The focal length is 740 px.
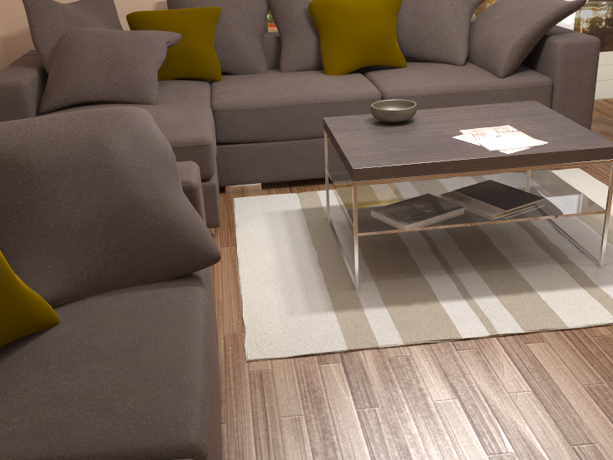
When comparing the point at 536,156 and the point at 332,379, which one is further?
the point at 536,156

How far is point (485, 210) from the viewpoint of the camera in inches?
128

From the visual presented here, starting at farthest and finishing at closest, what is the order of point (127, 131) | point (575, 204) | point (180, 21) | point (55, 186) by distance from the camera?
point (180, 21)
point (575, 204)
point (127, 131)
point (55, 186)

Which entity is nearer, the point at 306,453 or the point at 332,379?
the point at 306,453

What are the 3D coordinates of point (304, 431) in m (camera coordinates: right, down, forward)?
(-0.01, 0.64, 2.34)

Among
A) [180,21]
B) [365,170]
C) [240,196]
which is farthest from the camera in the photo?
[180,21]

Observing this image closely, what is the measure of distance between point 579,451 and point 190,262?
50.5 inches

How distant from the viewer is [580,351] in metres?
2.70

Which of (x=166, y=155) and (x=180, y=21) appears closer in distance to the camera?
(x=166, y=155)

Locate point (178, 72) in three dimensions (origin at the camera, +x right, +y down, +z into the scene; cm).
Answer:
(-83, -102, 478)

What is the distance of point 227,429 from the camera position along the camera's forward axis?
2.37 m

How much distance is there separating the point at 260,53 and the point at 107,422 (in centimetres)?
379

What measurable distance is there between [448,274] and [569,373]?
827mm

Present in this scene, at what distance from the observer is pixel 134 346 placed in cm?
178

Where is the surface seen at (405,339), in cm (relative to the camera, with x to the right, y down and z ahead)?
(38, 42, 281)

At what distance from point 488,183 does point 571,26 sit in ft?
8.43

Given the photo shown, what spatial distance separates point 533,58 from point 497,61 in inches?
15.6

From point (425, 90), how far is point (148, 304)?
2803 millimetres

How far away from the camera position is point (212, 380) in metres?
1.79

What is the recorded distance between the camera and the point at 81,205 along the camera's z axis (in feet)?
6.66

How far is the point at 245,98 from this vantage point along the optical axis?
4286mm

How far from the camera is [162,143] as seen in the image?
89.7 inches

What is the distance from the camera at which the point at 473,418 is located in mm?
2366
